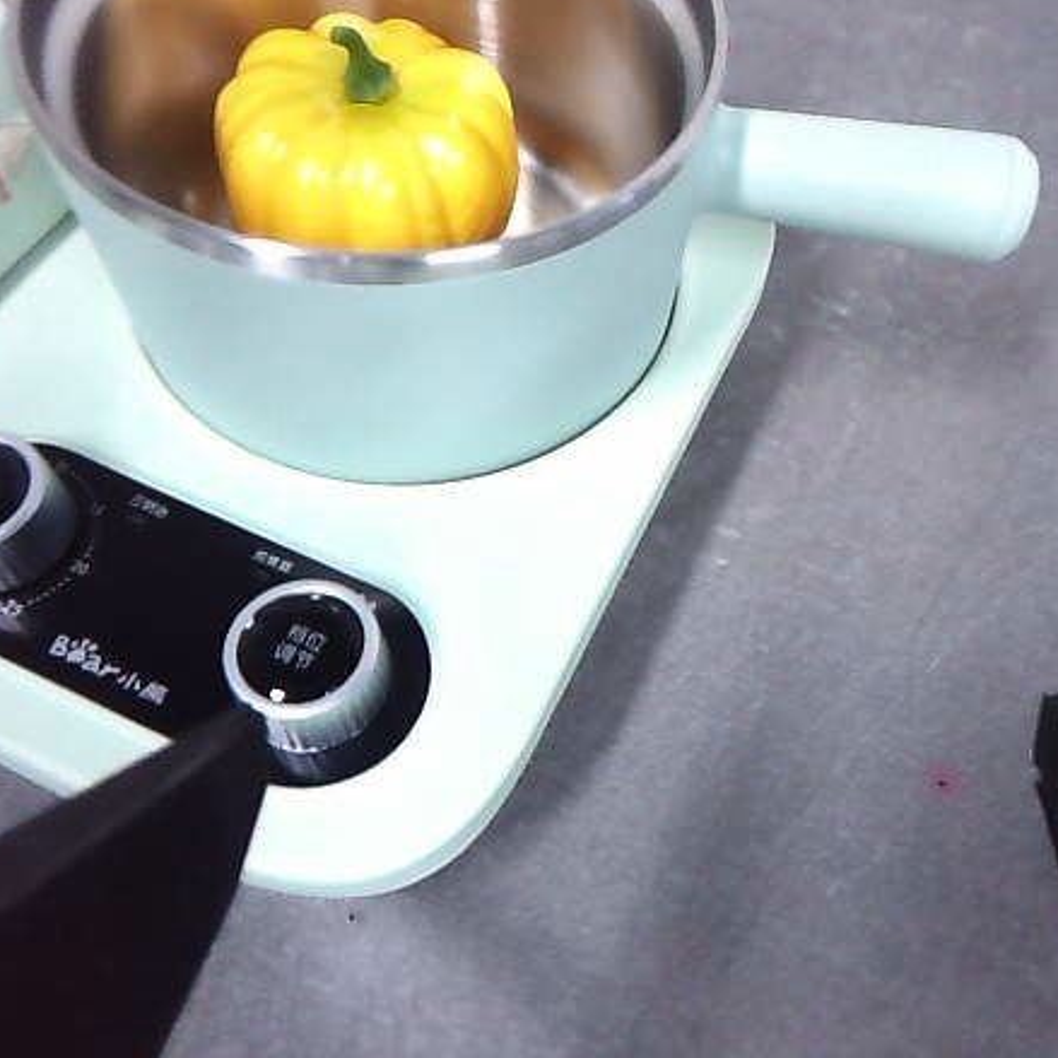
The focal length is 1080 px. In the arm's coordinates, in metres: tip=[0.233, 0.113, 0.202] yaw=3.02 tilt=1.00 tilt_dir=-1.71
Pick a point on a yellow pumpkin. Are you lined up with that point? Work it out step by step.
Yellow pumpkin: at (365, 136)
Going straight down, the gripper lands at: (622, 1025)
Offset right in the picture ≈ -0.071 m
Offset up in the picture ≈ 0.180 m
Picture right, in the arm's axes = (cos(yaw), sin(yaw)) = (cos(3.02), sin(3.02)) = (-0.993, 0.121)
Picture up, in the arm's axes = (-sin(yaw), cos(yaw)) = (-0.121, -0.993)
Move = offset right × picture right + offset up × picture up = -0.071 × (-0.993, 0.121) + 0.180 × (-0.121, -0.993) = (0.049, -0.187) m
New position = tip + move = (0.233, 0.113) + (0.049, -0.187) = (0.282, -0.074) m
Length of the move = √(0.049² + (-0.187)²) = 0.193 m
Lined up (within 0.02 m)? 0.193 ≥ 0.02, so no
